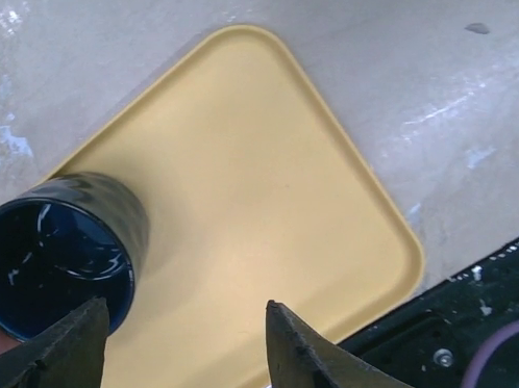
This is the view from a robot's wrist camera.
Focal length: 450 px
Which side of the dark blue mug would you tap to send it away from the middle of the picture, left or right?
right
Would shoving the dark blue mug leftward bring it closer to the middle of the picture?
no
